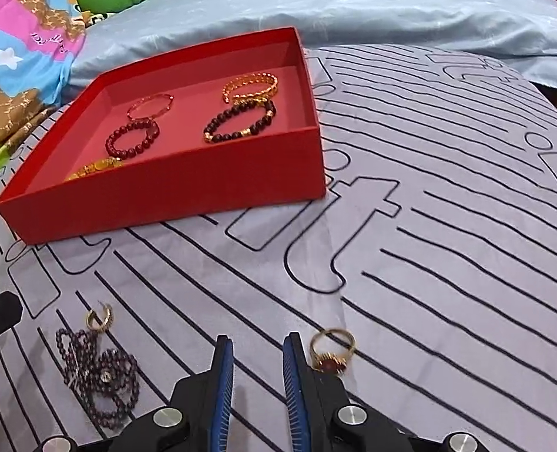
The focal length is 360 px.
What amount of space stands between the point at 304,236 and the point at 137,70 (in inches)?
12.37

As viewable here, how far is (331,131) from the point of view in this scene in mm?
279

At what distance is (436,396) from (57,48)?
0.800 m

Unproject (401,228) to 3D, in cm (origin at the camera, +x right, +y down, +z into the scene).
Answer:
(6.9, 0.1, 19.8)

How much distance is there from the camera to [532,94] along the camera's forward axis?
11.72 inches

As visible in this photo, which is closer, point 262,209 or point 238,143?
point 238,143

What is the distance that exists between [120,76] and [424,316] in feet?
1.334

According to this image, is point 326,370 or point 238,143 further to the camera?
point 238,143

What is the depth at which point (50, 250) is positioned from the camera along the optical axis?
239 millimetres

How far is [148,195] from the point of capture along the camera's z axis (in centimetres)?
21.4

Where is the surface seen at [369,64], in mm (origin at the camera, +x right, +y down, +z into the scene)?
(101, -178, 365)

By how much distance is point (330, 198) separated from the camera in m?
0.224

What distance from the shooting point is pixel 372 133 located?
26.7 cm

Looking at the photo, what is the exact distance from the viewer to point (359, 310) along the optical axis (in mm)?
167

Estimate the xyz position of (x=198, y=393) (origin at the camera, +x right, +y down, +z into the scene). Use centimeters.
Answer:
(-2.1, 4.3, 8.6)

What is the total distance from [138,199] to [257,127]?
0.120 metres

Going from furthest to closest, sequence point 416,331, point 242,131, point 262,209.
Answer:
point 242,131 > point 262,209 > point 416,331

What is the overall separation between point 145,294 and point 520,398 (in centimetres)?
20.2

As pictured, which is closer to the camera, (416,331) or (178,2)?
(416,331)

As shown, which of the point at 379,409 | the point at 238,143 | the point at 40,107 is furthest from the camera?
the point at 40,107

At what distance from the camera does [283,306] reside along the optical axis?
177mm

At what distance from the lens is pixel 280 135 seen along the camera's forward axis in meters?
0.187

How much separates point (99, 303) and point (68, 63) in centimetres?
55.1
